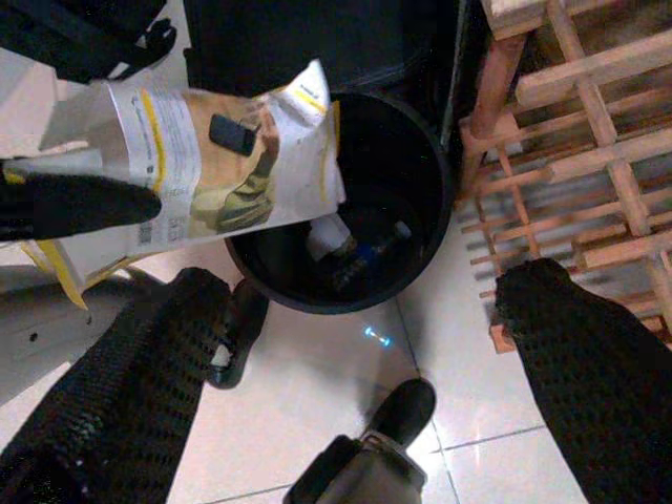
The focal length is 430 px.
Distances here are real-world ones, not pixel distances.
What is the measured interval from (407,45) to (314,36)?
11.5cm

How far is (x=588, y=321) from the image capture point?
7.2 centimetres

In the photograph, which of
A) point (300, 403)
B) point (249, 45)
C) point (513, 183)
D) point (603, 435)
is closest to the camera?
point (603, 435)

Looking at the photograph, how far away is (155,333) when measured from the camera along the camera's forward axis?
0.231 feet

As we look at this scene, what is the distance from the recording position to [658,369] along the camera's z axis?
6.2 cm

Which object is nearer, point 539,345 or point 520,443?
point 539,345

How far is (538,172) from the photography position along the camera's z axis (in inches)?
15.13

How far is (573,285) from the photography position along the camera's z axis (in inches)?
3.39

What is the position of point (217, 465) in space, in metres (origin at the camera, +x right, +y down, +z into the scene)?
(-0.191, 0.356, 0.676)

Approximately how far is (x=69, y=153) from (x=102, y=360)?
15.2cm

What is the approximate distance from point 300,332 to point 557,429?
620mm

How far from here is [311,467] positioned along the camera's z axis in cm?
29.8

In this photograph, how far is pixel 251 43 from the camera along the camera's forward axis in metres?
0.52

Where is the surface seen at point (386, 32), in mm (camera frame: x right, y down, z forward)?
(58, -243, 475)

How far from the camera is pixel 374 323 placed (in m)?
0.66

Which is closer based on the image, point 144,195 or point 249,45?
point 144,195

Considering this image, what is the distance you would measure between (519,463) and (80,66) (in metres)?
1.02
